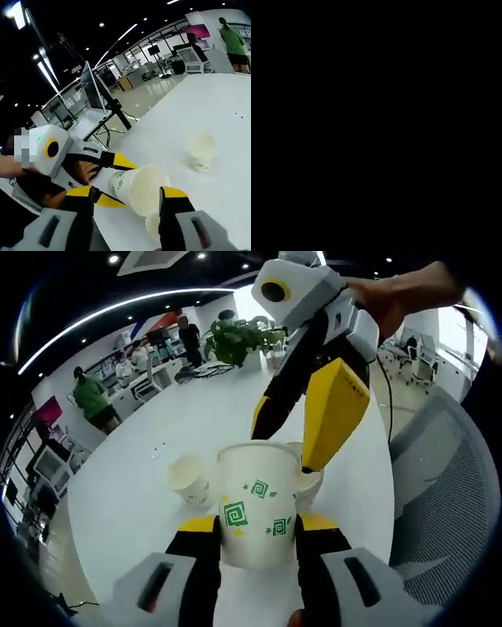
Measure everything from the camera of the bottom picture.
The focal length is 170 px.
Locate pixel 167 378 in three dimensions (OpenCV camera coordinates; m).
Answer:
(-1.612, -1.113, 2.597)

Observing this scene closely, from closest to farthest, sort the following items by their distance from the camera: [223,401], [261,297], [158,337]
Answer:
[261,297] → [223,401] → [158,337]

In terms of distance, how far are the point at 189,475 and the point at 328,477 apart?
236 mm

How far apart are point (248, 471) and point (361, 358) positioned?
0.294ft

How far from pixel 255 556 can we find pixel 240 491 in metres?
0.04

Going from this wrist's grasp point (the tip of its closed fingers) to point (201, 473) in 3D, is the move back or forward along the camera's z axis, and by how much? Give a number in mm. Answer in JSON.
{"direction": "forward", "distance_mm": 118}

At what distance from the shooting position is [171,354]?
329.0cm

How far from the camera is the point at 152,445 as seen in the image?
475 millimetres

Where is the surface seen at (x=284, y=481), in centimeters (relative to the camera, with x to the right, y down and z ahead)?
(1.9, 2.6, 10.1)

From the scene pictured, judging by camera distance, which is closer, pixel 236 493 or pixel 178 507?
pixel 236 493

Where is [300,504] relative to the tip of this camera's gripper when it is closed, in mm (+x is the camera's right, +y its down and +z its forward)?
(55, 25, 52)

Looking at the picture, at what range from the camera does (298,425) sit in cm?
40.1

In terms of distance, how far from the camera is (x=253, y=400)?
0.55m

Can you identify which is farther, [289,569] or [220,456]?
[289,569]

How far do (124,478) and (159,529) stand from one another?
258mm

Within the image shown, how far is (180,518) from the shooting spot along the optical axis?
0.27 meters

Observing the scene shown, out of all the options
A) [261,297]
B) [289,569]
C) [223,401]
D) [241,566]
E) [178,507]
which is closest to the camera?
[241,566]

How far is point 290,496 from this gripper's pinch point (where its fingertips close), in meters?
0.04

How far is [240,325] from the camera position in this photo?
0.63 meters

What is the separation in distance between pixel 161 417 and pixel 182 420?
0.16 metres

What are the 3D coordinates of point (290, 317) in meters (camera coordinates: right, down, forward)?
(0.034, -0.117, 0.125)

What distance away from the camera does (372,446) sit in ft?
0.97

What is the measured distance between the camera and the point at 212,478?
32.9 centimetres

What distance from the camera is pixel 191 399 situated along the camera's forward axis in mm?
698

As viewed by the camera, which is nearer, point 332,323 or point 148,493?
point 332,323

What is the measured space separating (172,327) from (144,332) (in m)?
1.04

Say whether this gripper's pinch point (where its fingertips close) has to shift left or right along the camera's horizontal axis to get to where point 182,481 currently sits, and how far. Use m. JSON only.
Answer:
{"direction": "left", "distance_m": 0.106}
